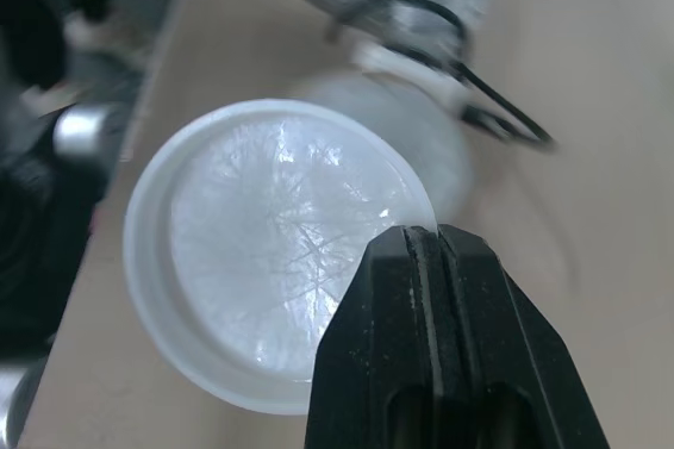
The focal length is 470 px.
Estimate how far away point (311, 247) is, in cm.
11.2
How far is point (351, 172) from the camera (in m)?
0.108
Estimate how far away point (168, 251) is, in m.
0.109
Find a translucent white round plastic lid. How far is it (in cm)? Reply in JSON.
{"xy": [257, 209], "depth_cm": 11.1}
